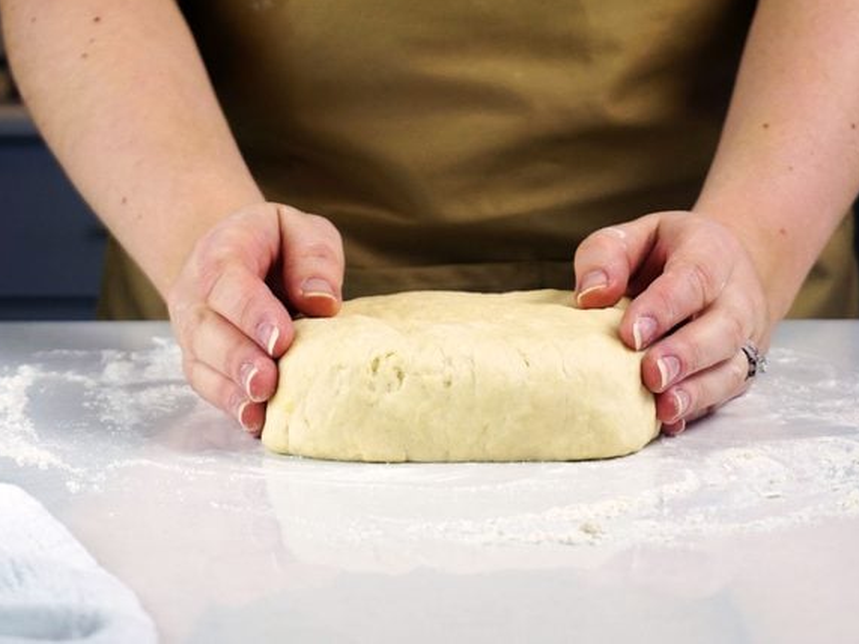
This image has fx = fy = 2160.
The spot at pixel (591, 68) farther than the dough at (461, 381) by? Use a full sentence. The distance from the camera to the spot at pixel (591, 68) exceeds that to the dough at (461, 381) by 12.1 inches.
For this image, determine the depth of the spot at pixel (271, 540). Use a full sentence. Looking through the camera, the spot at pixel (271, 540) is about 39.6 inches away.
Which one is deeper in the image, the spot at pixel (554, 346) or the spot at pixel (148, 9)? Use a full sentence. Of the spot at pixel (148, 9) and the spot at pixel (554, 346), the one sitting further away is the spot at pixel (148, 9).
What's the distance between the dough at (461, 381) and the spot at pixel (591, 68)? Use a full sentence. The spot at pixel (591, 68) lies at a distance from the dough at (461, 381) of about 14.9 inches.
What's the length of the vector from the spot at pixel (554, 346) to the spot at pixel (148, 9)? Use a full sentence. The spot at pixel (148, 9) lies at a distance from the spot at pixel (554, 346) of about 15.7 inches.
